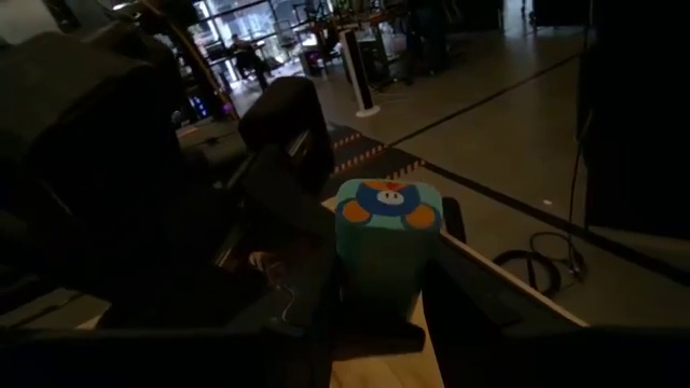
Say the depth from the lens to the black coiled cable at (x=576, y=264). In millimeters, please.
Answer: About 1488 millimetres.
